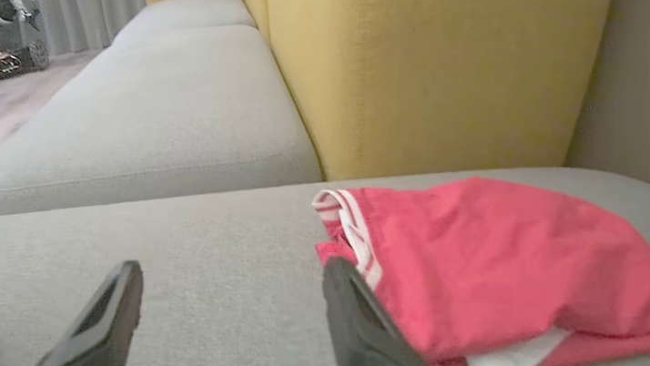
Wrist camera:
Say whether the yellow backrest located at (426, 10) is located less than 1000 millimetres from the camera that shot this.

yes

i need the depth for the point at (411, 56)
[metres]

0.58

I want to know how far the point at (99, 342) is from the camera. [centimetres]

7

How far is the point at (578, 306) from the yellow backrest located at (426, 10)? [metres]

0.38

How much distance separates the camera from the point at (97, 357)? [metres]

0.07

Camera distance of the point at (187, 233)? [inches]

15

